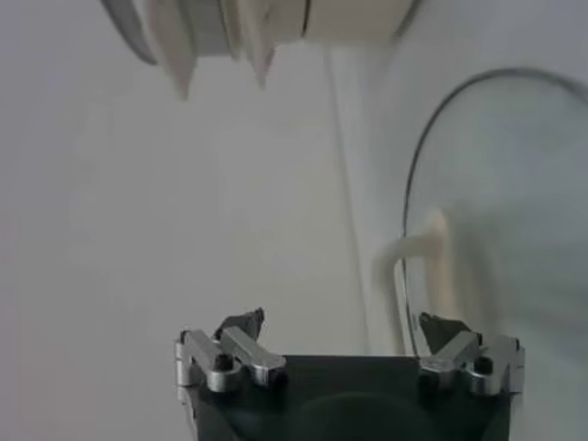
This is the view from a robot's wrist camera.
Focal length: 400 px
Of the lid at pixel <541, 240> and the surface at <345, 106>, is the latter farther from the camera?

Yep.

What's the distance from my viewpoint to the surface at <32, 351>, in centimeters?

53.9cm.

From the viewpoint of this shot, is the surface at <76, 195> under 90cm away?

Yep.

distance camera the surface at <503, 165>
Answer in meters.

0.232m.

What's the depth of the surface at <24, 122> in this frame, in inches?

23.4in.

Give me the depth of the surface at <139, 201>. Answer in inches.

23.4in.

